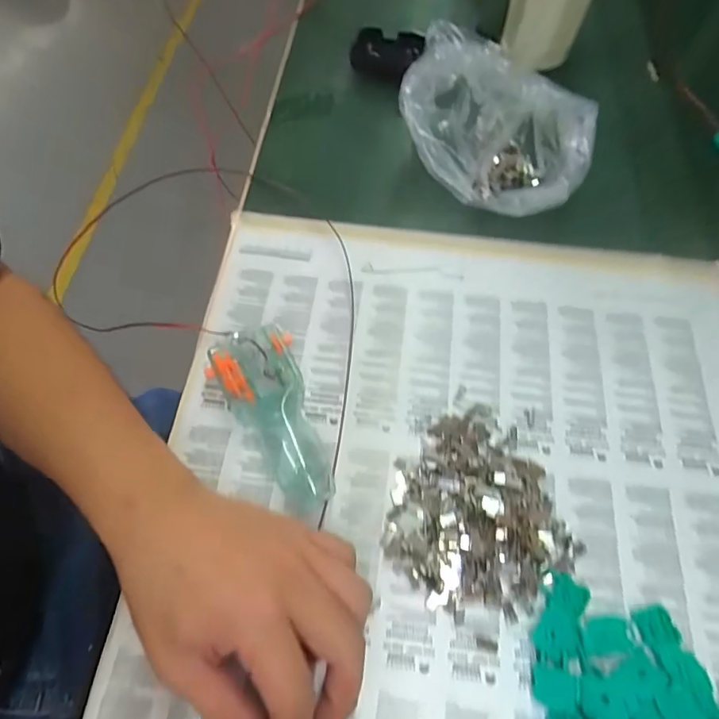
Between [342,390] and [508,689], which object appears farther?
[342,390]

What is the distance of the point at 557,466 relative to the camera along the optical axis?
304 millimetres

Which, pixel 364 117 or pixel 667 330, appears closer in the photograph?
pixel 667 330

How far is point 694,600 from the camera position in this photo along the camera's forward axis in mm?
269

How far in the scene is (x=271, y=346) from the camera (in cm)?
31.7

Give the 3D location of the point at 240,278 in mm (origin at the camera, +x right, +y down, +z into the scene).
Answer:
(-92, -63, 366)

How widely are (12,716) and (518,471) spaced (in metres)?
0.361

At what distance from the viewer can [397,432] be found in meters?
0.313

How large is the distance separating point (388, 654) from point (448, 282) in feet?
0.824

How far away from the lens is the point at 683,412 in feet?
1.048

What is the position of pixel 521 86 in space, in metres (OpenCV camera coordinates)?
(0.131, -0.221, 0.383)

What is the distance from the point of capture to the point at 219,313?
1.156 ft

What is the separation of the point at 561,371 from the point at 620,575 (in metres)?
0.131

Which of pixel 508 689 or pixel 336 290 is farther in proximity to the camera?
pixel 336 290

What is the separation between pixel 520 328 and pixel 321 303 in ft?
0.490

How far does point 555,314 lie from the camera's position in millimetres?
355

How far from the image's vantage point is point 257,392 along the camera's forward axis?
30.0cm

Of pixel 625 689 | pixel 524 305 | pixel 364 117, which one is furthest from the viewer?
pixel 364 117

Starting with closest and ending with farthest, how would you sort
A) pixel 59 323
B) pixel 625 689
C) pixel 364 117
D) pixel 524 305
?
pixel 625 689 → pixel 59 323 → pixel 524 305 → pixel 364 117

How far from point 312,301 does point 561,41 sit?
1.265ft

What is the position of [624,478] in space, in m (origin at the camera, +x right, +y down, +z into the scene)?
(0.168, 0.076, 0.300)

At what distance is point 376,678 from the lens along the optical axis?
25.0cm

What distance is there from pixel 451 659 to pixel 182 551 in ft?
0.506
